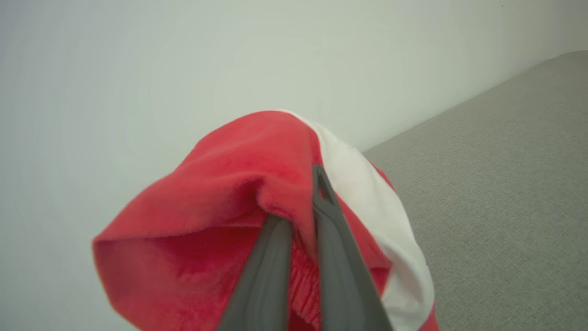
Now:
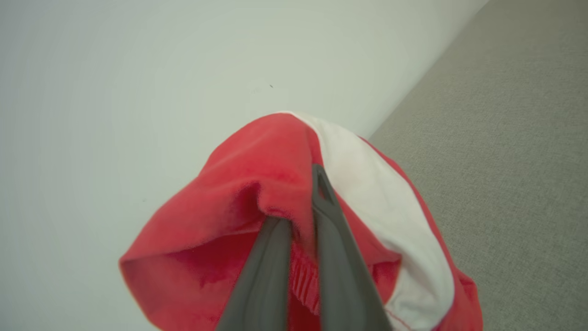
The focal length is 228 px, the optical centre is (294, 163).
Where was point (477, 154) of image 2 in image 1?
[491, 164]
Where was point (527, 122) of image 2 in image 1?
[544, 151]
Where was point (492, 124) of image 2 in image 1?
[513, 146]
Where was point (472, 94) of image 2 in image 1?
[507, 122]
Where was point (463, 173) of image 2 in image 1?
[474, 174]
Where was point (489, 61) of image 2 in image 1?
[533, 101]
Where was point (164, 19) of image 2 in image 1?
out of view
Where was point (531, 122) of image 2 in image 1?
[547, 153]
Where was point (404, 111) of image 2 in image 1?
[441, 120]
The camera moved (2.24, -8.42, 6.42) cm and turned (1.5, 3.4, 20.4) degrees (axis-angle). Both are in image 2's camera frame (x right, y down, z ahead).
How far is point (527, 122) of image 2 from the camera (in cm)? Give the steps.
Same point in image 1: (544, 151)
Lens distortion: too large to triangulate
Estimated depth: about 30.1 cm
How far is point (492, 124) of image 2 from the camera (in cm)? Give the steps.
Same point in image 1: (513, 146)
Lens distortion: too large to triangulate
Estimated depth: about 33.4 cm
